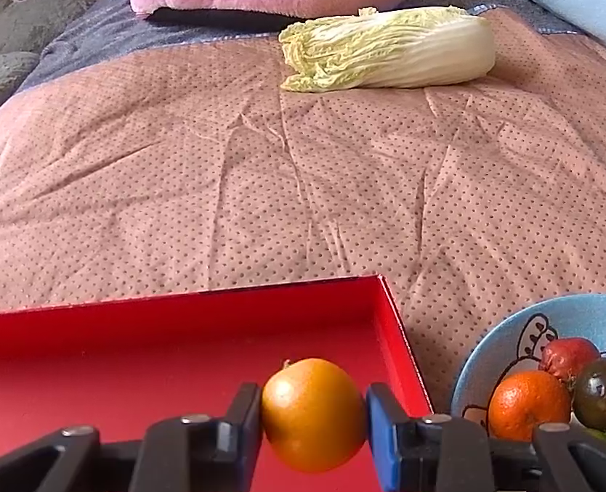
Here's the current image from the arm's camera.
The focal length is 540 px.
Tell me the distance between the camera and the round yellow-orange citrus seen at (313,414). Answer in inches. 5.3 in.
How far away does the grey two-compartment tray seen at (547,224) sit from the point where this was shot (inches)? Grey two-compartment tray not visible.
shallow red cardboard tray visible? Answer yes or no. Yes.
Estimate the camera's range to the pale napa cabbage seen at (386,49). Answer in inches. 18.8 in.
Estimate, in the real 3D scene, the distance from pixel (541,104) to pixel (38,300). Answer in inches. 17.5 in.
